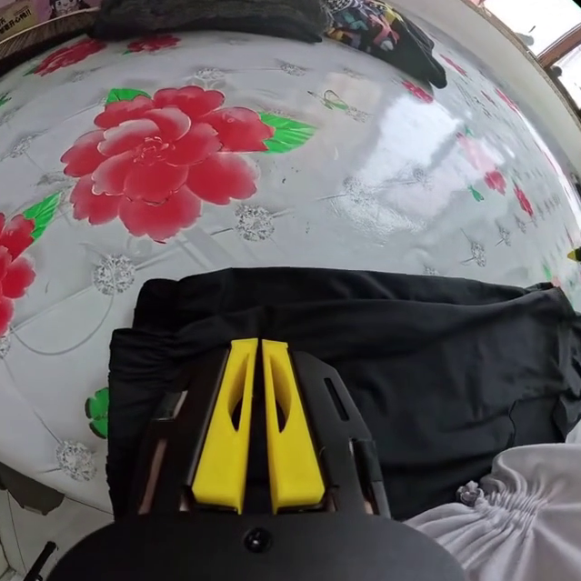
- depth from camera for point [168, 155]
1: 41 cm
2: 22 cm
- 2
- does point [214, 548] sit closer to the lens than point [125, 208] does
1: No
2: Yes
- 2
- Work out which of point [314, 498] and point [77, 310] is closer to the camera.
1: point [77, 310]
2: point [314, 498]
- 2
